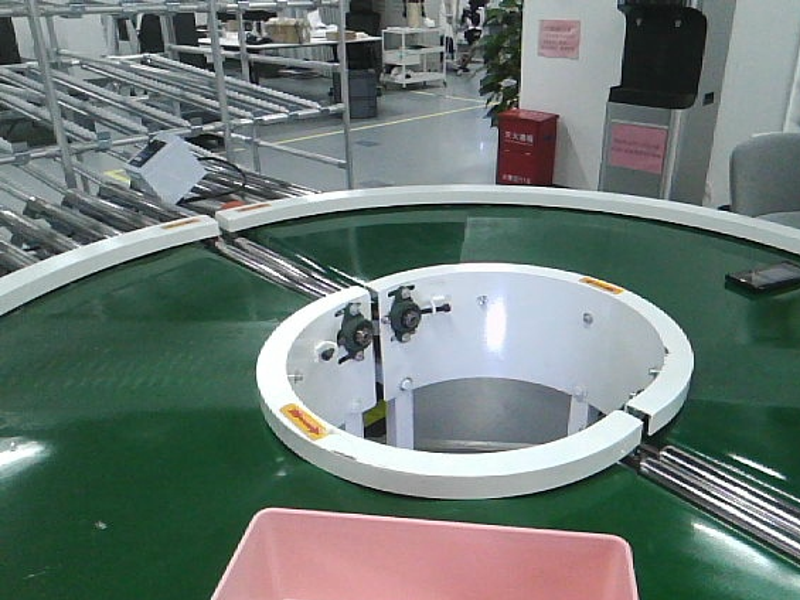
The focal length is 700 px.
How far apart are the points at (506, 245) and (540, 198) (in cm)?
28.3
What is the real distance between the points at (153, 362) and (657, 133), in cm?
279.5
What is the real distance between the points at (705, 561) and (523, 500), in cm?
19.5
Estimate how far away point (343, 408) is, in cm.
121.2
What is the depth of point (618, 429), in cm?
83.2
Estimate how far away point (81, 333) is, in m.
1.15
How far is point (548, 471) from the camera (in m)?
0.77
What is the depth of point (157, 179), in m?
1.90
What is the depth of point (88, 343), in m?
1.11
